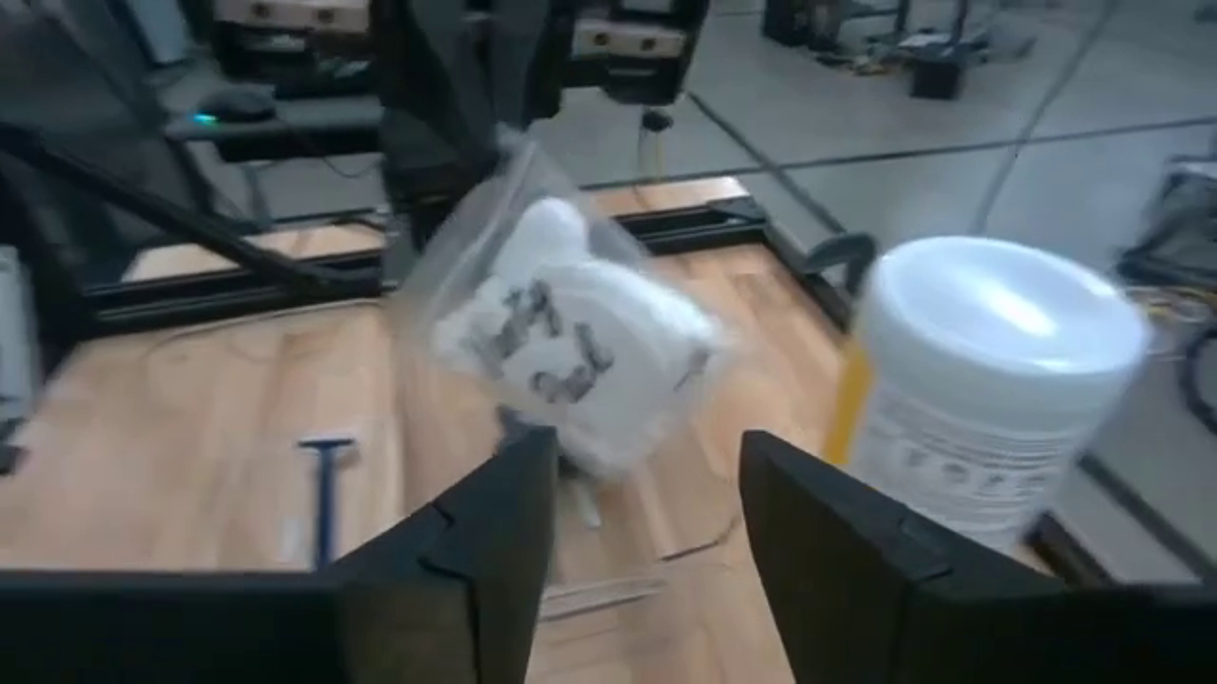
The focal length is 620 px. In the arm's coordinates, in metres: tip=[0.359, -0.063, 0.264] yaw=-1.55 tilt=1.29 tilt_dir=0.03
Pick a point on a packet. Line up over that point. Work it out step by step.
Packet: at (571, 352)
Spot straight below the gripper: below the picture
Error right in the picture ≈ -0.020 m
Error up in the picture ≈ 0.050 m
Picture right, in the arm's axes = (cos(yaw), sin(yaw)) = (cos(-1.55), sin(-1.55)) = (0.021, -1.000)
Picture up, in the arm's axes = (-sin(yaw), cos(yaw)) = (1.000, 0.021)
Move = error right × picture right + error up × picture up = -0.020 × (0.021, -1.000) + 0.050 × (1.000, 0.021) = (0.050, 0.021) m
Target = tip + move = (0.359, -0.063) + (0.050, 0.021) = (0.409, -0.042) m
Distance to move = √(0.050² + 0.021²) = 0.054 m
Lined up before moving (within 0.02 m)? 0.054 ≥ 0.02, so no
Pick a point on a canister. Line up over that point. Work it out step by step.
Canister: at (989, 380)
Spot straight below the gripper: below the picture
Error right in the picture ≈ 0.132 m
Error up in the picture ≈ 0.101 m
Picture right, in the arm's axes = (cos(yaw), sin(yaw)) = (cos(-1.55), sin(-1.55)) = (0.021, -1.000)
Picture up, in the arm's axes = (-sin(yaw), cos(yaw)) = (1.000, 0.021)
Move = error right × picture right + error up × picture up = 0.132 × (0.021, -1.000) + 0.101 × (1.000, 0.021) = (0.104, -0.130) m
Target = tip + move = (0.359, -0.063) + (0.104, -0.130) = (0.463, -0.193) m
Distance to move = √(0.104² + (-0.130)²) = 0.166 m
Lined up before moving (within 0.02 m)? 0.166 ≥ 0.02, so no
